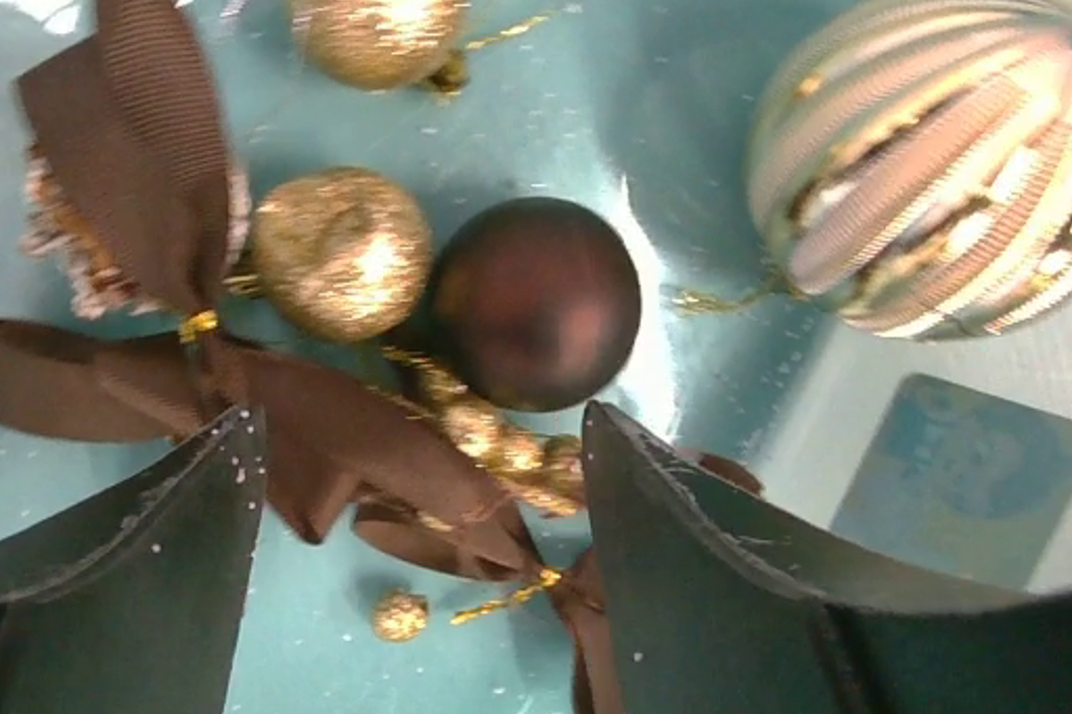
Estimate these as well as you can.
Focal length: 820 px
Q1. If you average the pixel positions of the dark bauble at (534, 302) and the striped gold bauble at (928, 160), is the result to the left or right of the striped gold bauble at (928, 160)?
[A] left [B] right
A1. A

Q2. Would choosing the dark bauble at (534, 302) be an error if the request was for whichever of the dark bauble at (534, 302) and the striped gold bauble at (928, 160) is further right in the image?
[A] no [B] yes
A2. B

